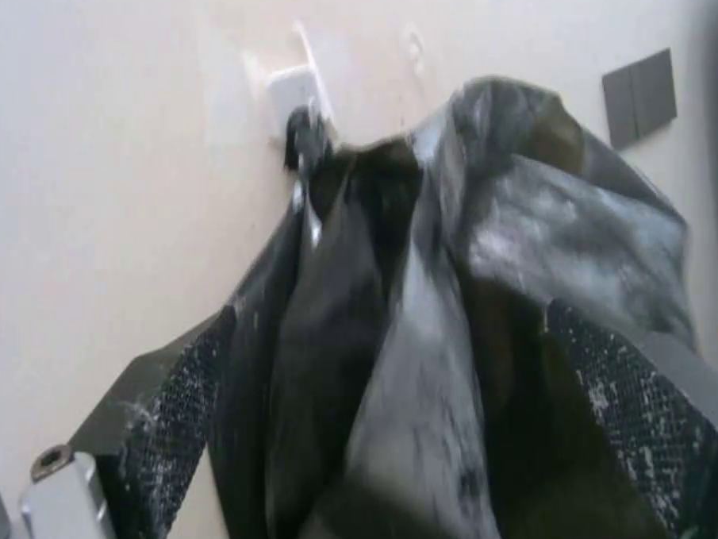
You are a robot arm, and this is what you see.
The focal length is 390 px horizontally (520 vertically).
camera depth of pixel (42,98) (mm) = 242
pixel (45,395) depth (mm) = 255
distance from camera to pixel (244,56) (mm) = 281
pixel (207,85) distance from viewpoint (mm) = 274
distance from camera to pixel (115,321) (mm) = 267
estimated 3D distance, pixel (207,85) to pixel (121,269) (mm) = 113
depth at pixel (94,144) (mm) = 253
pixel (121,269) depth (from camera) (mm) = 266
